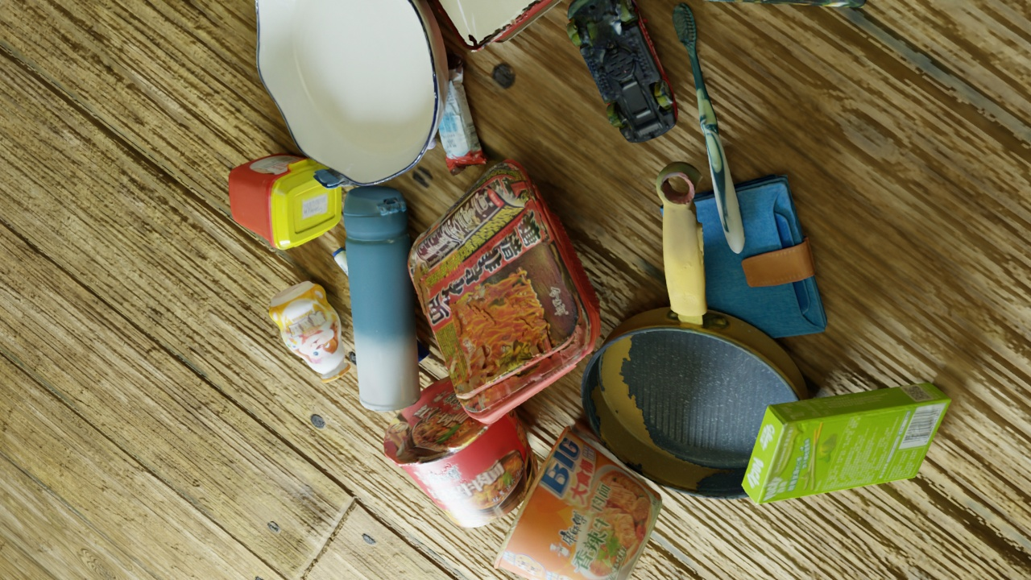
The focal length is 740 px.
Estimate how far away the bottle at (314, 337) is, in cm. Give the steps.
Edge pixels: (290, 286), (338, 377)
True span across the view ≈ 11.2 cm
Apparent span = √((338 - 290)² + (377 - 286)²) = 103 px
Depth = focal length · true span / apparent span = 740 · 11.2 / 103 = 80.5 cm
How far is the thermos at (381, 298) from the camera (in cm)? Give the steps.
Edge pixels: (371, 186), (391, 411)
True span across the view ≈ 22.3 cm
Apparent span = √((391 - 371)² + (411 - 186)²) = 226 px
Depth = focal length · true span / apparent span = 740 · 22.3 / 226 = 73.0 cm
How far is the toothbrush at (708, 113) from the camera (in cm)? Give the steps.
Edge pixels: (679, 4), (739, 253)
True span across the view ≈ 19.2 cm
Apparent span = √((739 - 679)² + (253 - 4)²) = 256 px
Depth = focal length · true span / apparent span = 740 · 19.2 / 256 = 55.5 cm
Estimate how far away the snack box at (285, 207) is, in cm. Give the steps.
Edge pixels: (229, 202), (342, 202)
True span across the view ≈ 11.0 cm
Apparent span = 342 - 229 = 113 px
Depth = focal length · true span / apparent span = 740 · 11.0 / 113 = 72.0 cm
